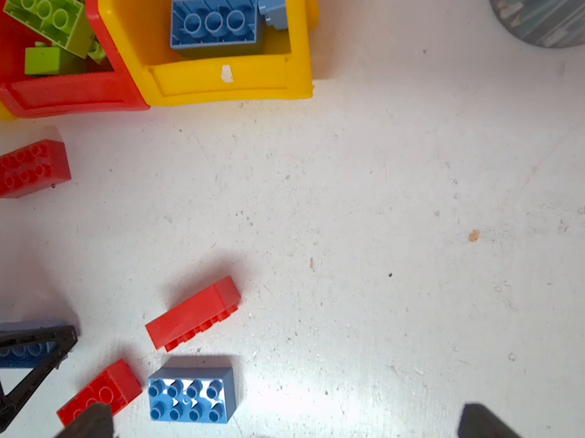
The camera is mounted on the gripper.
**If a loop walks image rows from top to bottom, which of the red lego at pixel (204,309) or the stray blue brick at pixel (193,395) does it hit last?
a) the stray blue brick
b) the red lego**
a

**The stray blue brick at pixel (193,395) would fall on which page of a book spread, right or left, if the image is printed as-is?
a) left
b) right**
a

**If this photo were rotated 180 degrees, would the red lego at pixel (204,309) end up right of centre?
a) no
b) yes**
b

